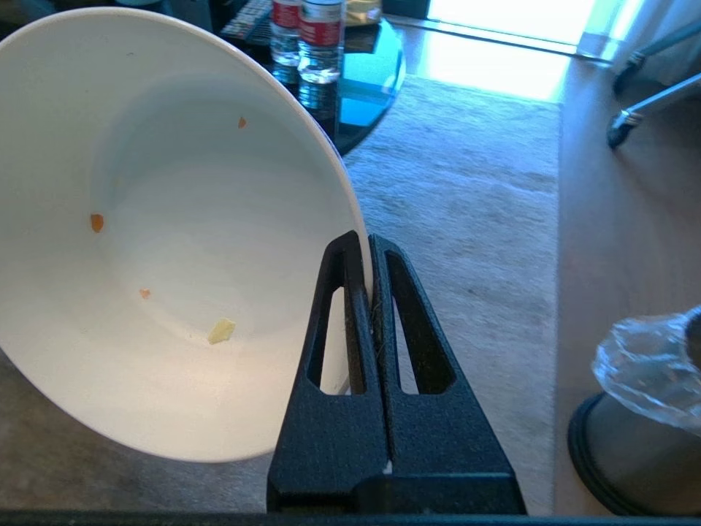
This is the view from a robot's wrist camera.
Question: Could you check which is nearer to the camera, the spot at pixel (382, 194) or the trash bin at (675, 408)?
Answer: trash bin at (675, 408)

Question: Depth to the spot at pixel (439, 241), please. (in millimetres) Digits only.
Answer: 1157

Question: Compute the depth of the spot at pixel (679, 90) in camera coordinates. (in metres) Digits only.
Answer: 1.312

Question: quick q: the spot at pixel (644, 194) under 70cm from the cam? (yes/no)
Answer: No.

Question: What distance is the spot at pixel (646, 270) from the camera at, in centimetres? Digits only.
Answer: 116.5

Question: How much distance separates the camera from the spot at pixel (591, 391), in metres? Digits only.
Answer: 0.923

